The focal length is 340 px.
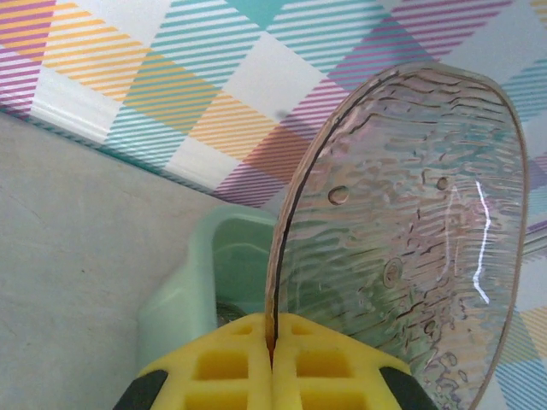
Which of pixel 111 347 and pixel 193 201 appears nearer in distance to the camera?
pixel 111 347

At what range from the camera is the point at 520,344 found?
0.658m

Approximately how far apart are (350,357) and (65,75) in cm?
43.2

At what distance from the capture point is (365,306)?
122 millimetres

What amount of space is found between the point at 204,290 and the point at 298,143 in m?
0.296

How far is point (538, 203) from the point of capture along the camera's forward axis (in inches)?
23.62

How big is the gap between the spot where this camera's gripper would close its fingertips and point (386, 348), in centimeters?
6.4

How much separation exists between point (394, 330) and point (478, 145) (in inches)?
3.27

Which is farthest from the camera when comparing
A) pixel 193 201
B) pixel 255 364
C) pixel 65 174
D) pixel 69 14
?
pixel 193 201

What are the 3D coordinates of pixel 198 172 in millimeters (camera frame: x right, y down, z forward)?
(-106, -50, 511)

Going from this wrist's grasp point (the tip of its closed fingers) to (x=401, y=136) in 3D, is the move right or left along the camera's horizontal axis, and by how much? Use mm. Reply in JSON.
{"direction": "right", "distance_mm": 44}

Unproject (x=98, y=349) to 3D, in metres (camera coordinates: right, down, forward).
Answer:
(-0.172, 0.145, 0.336)

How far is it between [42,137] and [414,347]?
45.3cm

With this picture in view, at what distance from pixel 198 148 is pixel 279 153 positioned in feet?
0.377

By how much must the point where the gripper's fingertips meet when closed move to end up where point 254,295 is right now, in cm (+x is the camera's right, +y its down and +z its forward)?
(-2.0, 8.5, 35.6)

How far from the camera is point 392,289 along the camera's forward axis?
13.0cm

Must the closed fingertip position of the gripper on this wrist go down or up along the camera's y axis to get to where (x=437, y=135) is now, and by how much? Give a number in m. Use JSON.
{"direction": "up", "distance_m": 0.061}

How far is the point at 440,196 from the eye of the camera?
5.33 inches

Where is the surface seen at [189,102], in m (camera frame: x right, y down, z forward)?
(-0.097, -0.126, 0.409)

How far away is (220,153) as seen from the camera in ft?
1.572

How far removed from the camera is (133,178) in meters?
0.459

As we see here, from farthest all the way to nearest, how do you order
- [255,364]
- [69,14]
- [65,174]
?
1. [65,174]
2. [69,14]
3. [255,364]

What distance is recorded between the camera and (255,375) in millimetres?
61

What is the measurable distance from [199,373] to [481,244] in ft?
0.473

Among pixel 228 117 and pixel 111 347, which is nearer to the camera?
pixel 111 347

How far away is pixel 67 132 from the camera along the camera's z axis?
438 millimetres
